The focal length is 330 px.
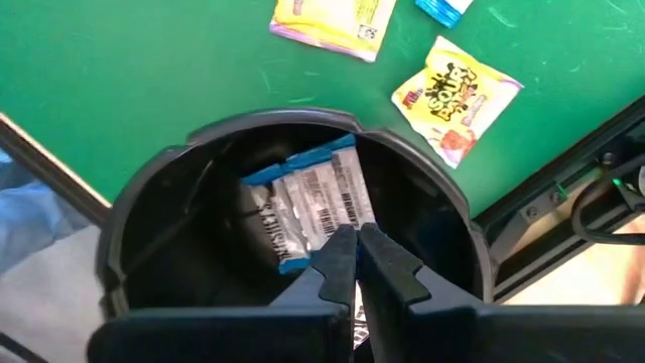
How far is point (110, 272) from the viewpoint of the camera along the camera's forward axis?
13.9cm

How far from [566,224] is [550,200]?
36 millimetres

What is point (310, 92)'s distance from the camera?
0.244 m

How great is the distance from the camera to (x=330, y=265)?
0.238 ft

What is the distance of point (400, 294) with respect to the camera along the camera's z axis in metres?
0.062

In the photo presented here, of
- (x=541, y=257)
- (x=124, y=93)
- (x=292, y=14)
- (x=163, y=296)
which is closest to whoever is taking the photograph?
(x=163, y=296)

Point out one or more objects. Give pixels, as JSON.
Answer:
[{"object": "round black plastic pail", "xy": [161, 192]}]

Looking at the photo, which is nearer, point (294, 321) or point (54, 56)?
point (294, 321)

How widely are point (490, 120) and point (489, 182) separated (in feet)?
0.174

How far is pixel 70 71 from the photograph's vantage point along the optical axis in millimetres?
239

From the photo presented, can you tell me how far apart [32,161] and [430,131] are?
0.317 metres

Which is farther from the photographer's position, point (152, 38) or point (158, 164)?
point (152, 38)

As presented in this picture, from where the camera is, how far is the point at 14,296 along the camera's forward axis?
4.430 ft

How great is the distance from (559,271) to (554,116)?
0.444 ft

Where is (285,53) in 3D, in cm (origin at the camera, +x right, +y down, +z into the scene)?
(-3.0, -9.2, 23.5)

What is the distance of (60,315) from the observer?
137.7cm

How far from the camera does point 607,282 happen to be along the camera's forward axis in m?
0.287

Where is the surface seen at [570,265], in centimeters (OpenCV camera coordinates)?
(21.1, 7.3, 28.0)
